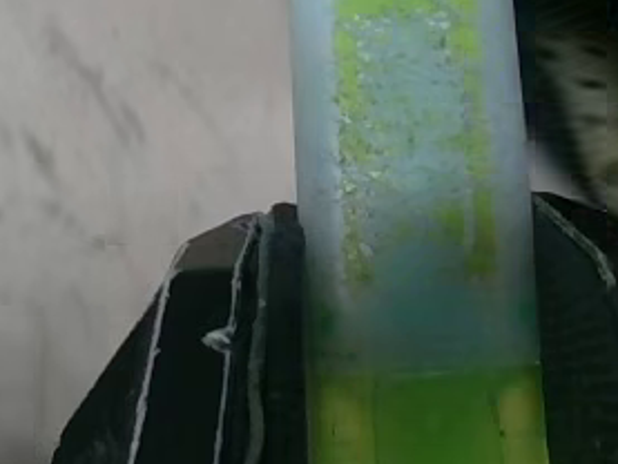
How far is the highlighter located at (404,25) from me, looking through this camera (cm)? A rough figure will do.
9 cm
Which sits further from the lens, pixel (23,83) or pixel (346,286)?
pixel (23,83)
What is the distance between the camera and pixel (12,349) (cm)? A rough figure will do.
16 cm
Please estimate how far pixel (32,25) lies from the highlighter located at (404,25). (Unit: cm) A rough figure will do.
10 cm
Report the depth value at pixel (32,25). (Unit: cm) A rough figure will do.
16 cm
